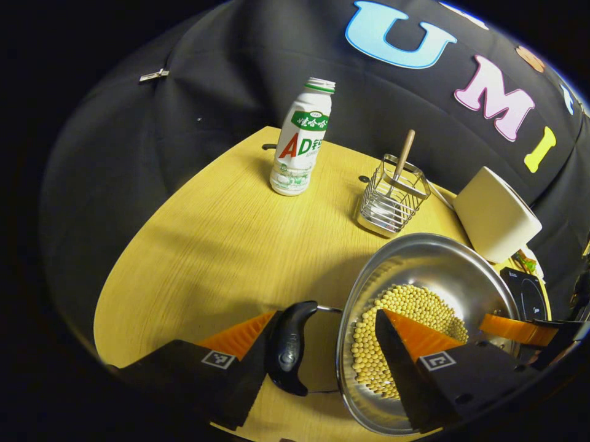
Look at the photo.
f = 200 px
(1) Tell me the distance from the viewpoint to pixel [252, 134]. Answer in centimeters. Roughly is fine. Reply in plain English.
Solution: 56 cm or so.
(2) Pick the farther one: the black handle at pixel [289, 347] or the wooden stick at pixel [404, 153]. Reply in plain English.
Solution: The wooden stick is further away.
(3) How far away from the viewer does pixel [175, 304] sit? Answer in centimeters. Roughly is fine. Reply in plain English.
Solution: 15 cm.
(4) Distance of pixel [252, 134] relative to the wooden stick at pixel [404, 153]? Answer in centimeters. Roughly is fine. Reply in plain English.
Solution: 47 cm or so.
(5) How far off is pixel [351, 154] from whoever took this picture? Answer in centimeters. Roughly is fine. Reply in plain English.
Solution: It's about 50 cm away.
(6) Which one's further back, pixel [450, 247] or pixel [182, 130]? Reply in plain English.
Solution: Farther: pixel [182, 130]
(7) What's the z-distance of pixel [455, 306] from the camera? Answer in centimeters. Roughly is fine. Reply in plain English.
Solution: 19 cm from the camera.
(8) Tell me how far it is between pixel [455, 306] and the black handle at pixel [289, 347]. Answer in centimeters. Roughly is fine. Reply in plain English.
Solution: Around 25 cm.
